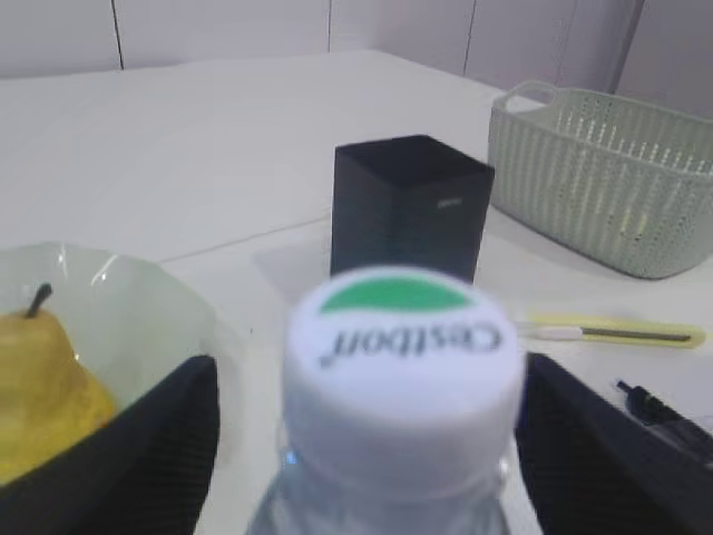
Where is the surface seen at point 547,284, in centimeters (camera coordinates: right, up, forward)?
(14.3, -2.6, 41.2)

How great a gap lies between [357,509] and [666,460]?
45mm

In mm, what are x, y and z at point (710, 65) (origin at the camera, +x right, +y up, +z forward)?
(792, 413, 1238)

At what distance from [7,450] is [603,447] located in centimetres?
20.7

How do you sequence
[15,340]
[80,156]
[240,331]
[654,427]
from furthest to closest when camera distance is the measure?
[80,156] > [240,331] > [654,427] > [15,340]

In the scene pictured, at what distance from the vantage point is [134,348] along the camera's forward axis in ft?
0.967

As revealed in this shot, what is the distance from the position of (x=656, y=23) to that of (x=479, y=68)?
0.462 m

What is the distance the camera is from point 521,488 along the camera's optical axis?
25.2cm

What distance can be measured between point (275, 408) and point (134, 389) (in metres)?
0.073

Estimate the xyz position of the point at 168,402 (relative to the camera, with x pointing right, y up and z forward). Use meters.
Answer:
(-0.032, -0.027, 0.095)

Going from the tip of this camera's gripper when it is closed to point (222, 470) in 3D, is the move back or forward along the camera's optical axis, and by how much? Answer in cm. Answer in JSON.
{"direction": "forward", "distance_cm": 13.0}

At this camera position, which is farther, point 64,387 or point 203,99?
point 203,99

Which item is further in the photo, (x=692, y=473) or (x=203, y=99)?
(x=203, y=99)

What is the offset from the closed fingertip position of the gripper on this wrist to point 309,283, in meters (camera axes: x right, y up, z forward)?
(-0.035, 0.008, 0.260)

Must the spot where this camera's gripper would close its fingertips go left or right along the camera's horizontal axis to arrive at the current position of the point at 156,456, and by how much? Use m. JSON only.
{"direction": "left", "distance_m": 0.034}

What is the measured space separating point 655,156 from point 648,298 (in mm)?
185

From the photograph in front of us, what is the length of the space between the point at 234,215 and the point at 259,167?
10.7 centimetres

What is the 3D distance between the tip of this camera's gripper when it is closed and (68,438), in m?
0.156

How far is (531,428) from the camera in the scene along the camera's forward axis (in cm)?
10.9

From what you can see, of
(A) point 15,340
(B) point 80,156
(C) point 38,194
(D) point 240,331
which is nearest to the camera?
(A) point 15,340

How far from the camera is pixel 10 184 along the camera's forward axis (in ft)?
1.596

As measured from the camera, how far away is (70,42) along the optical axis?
801 millimetres

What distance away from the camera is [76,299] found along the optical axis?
30.8 cm

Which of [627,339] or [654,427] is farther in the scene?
[627,339]

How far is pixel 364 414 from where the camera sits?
0.078 meters

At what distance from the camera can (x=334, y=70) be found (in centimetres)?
93.7

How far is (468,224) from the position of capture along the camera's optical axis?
1.117 ft
